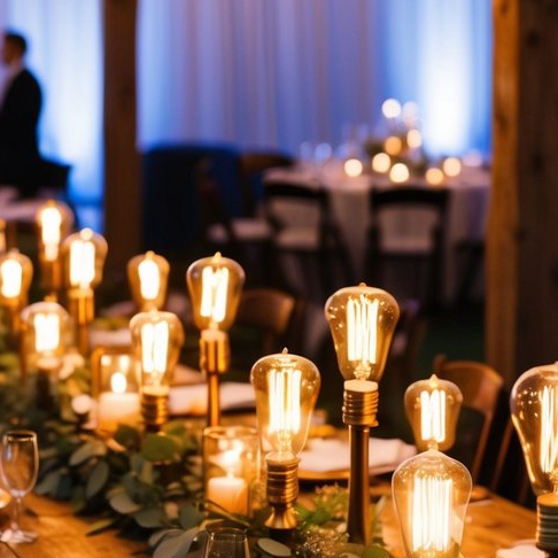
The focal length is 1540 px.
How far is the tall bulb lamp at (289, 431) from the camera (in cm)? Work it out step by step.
Edges: (277, 354), (295, 529)
True span ≈ 23.0 cm
Span in the image = √((295 - 277)² + (529 - 354)²) = 176 px
Depth = focal length × true span / span in the image = 1540 × 23.0 / 176 = 201.2 cm
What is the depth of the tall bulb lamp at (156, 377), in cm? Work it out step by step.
Edges: (150, 310), (164, 425)
True span ≈ 19.2 cm
Span in the image = √((164 - 150)² + (425 - 310)²) = 116 px
Depth = focal length × true span / span in the image = 1540 × 19.2 / 116 = 254.9 cm
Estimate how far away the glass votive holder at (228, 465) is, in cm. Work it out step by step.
Edges: (232, 425), (232, 516)
True span ≈ 13.4 cm
Span in the image = 516 - 425 = 91 px
Depth = focal length × true span / span in the image = 1540 × 13.4 / 91 = 226.8 cm
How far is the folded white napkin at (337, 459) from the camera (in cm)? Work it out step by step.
Edges: (300, 460), (412, 455)
True span ≈ 20.0 cm
Span in the image = √((412 - 300)² + (460 - 455)²) = 112 px
Depth = focal length × true span / span in the image = 1540 × 20.0 / 112 = 275.0 cm
